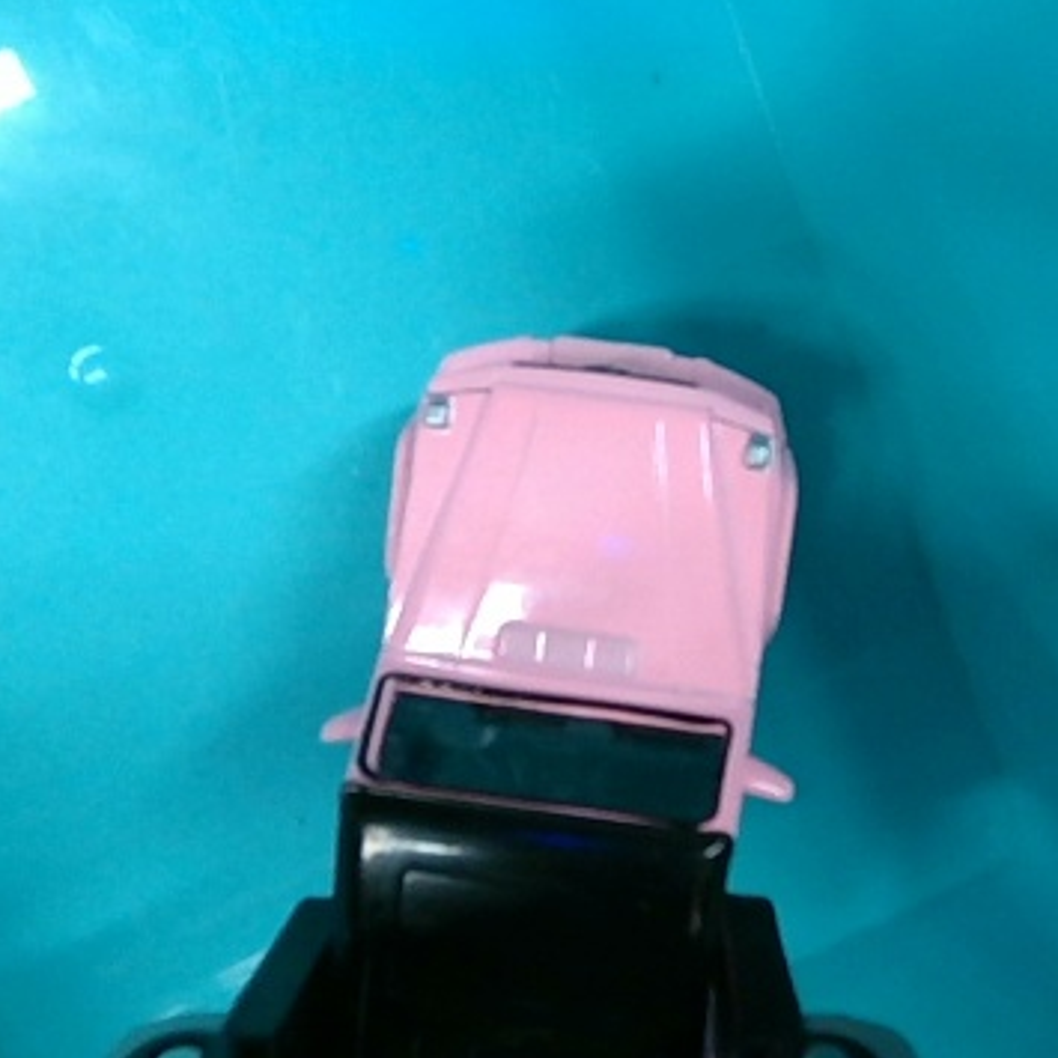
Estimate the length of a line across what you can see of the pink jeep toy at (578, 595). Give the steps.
Real size ≈ 6.3 cm
Edges: (553, 805), (609, 344)
Size in the image = √((609 - 553)² + (805 - 344)²) = 464 px
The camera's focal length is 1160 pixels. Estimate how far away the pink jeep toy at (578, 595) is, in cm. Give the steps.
Depth = focal length × real size / size in the image = 1160 × 6.3 / 464 = 15.8 cm
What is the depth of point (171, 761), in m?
0.202
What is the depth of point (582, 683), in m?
0.143
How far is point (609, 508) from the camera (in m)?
0.145
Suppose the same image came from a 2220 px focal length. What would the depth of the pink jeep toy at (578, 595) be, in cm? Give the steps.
Depth = focal length × real size / size in the image = 2220 × 6.3 / 464 = 30.1 cm
